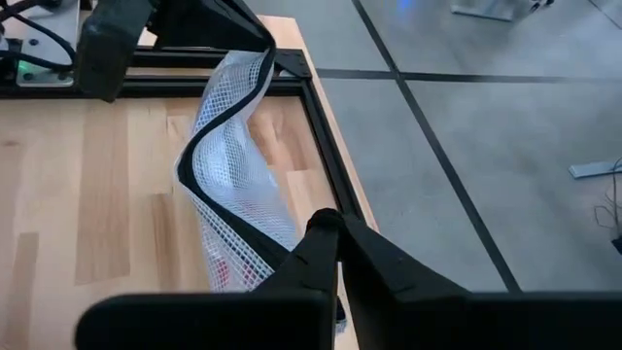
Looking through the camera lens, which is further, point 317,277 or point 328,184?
point 328,184

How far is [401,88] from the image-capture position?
1852 millimetres

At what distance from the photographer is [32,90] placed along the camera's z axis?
0.347 metres

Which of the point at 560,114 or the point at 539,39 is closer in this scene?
the point at 560,114

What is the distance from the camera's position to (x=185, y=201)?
0.341m

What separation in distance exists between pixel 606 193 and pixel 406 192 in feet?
4.560

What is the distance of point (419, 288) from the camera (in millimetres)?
59

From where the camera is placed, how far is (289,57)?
1.577 ft

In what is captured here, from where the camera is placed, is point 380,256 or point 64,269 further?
point 64,269

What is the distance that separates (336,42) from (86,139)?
70.72 inches

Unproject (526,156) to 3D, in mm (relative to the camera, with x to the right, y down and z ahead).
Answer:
(1285, -112, 1844)

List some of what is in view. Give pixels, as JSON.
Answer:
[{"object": "single clear mesh bag", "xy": [233, 194]}]

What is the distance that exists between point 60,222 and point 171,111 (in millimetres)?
172

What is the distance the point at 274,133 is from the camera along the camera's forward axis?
42.5 centimetres

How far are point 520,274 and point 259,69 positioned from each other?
1609 millimetres

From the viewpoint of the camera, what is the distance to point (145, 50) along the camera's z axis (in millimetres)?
402

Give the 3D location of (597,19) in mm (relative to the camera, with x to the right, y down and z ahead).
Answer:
(3094, -1663, 3354)

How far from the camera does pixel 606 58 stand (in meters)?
2.883
